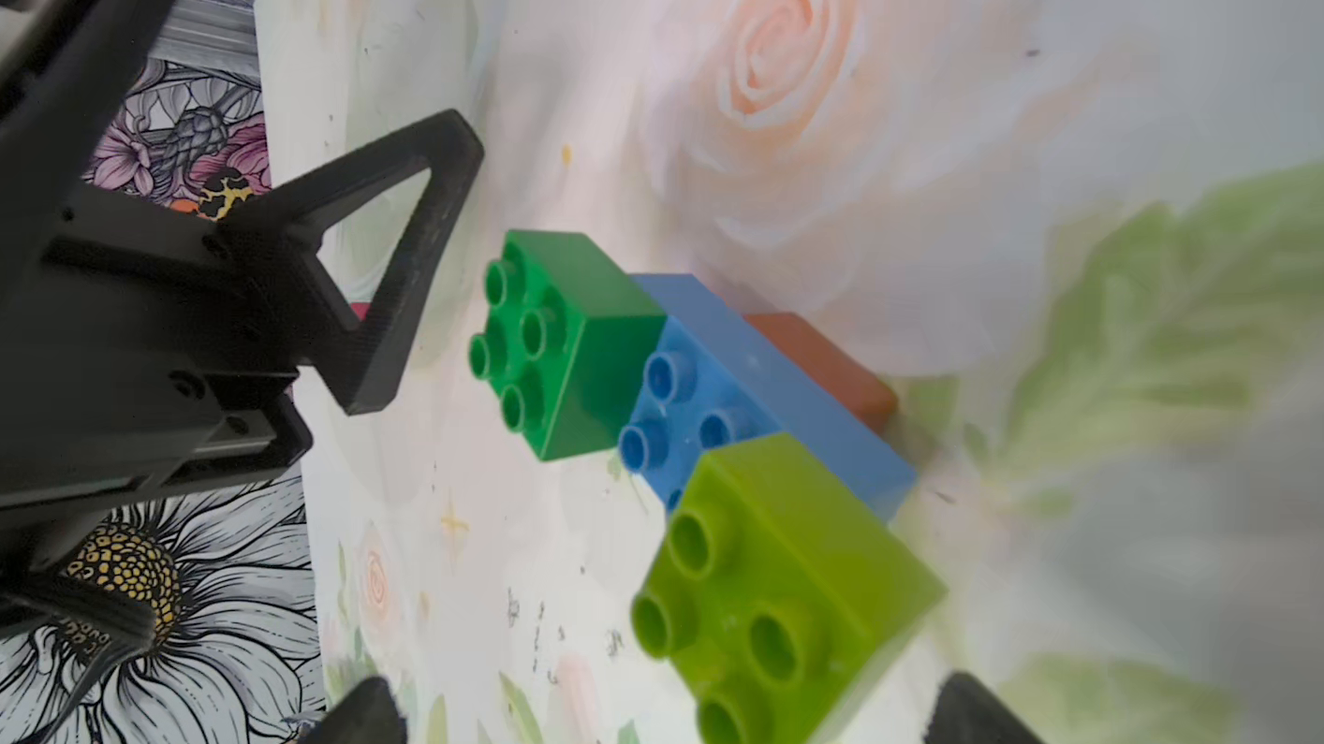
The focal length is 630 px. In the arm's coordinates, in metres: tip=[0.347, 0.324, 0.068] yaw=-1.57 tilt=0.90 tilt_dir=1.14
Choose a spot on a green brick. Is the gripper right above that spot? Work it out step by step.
Green brick: pixel (565, 343)
Where the gripper would land: (880, 571)
Offset right in the image ~ -0.033 m
Offset up in the image ~ 0.046 m
Image right, in the arm's axes = (cos(yaw), sin(yaw)) = (cos(-1.57), sin(-1.57)) = (0.001, -1.000)
Image up, in the arm's axes = (-sin(yaw), cos(yaw)) = (1.000, 0.001)
Move = offset right * image right + offset up * image up = -0.033 * (0.001, -1.000) + 0.046 * (1.000, 0.001) = (0.046, 0.033) m
Goal = tip + move = (0.347, 0.324) + (0.046, 0.033) = (0.393, 0.357) m
Length of the move = sqrt(0.046**2 + 0.033**2) = 0.057 m
Lined up (within 0.02 m)? 0.057 >= 0.02, so no
